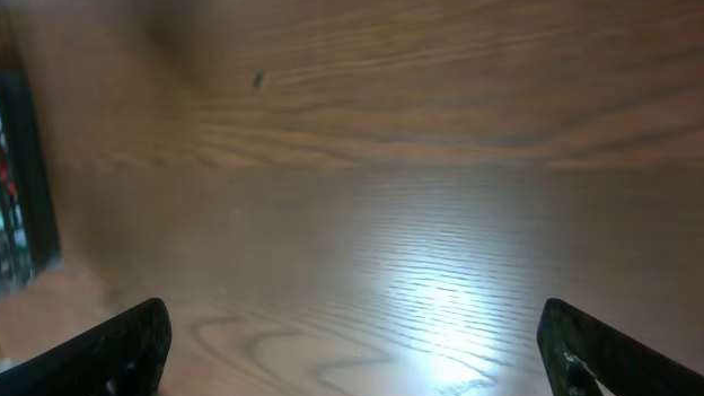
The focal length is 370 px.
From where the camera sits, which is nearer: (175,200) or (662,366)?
(662,366)

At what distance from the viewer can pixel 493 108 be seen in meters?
0.26

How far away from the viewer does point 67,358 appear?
0.216 ft

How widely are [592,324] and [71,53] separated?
25.30 inches

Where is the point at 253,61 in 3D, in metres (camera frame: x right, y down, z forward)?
(-0.095, -0.132, 0.353)

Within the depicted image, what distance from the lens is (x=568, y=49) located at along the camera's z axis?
0.770 ft

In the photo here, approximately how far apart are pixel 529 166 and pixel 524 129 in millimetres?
26

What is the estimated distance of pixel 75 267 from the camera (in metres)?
0.60

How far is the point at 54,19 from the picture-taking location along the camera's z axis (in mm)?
498

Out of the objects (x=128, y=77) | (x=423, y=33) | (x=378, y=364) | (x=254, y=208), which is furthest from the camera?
(x=128, y=77)

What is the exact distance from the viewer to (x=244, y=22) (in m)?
0.35

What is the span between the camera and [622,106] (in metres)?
0.23

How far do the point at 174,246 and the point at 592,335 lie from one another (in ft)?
1.58

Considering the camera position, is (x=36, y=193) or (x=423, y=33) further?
(x=36, y=193)

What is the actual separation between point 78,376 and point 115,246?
554 mm

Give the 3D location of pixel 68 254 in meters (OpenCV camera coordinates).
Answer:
(-0.476, 0.095, 0.605)

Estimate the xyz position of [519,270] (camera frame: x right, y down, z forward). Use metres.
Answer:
(0.126, 0.054, 0.274)

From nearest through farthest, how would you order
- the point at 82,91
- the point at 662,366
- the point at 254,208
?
the point at 662,366 → the point at 254,208 → the point at 82,91

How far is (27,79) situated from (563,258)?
0.76 meters

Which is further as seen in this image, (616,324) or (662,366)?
(616,324)

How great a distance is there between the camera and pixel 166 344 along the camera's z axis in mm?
95

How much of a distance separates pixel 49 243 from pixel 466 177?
0.67 meters

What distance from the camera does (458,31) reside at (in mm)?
263
